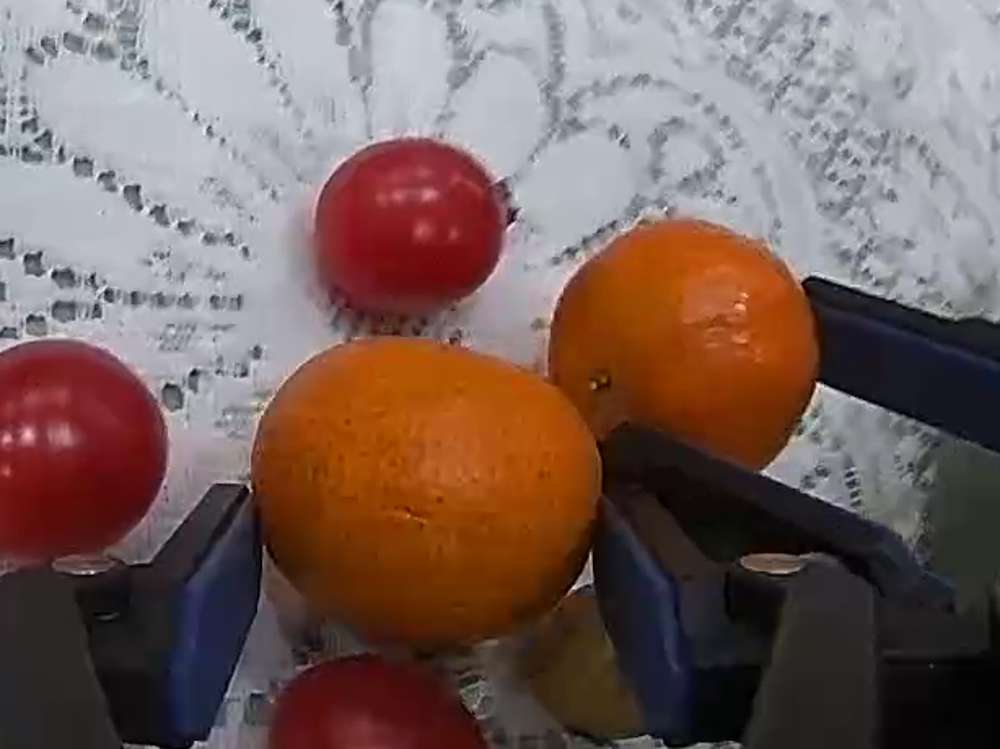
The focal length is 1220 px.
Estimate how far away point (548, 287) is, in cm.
23.4
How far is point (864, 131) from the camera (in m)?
0.321
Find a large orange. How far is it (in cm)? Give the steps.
Pixel: (419, 479)
Edges: (252, 459), (589, 527)
Size in the image = √((589 − 252)² + (527 − 459)²) = 344 px
Real size ≈ 4.1 cm
Depth = focal length × real size / size in the image = 1220 × 4.1 / 344 = 14.5 cm
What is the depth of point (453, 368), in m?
0.147
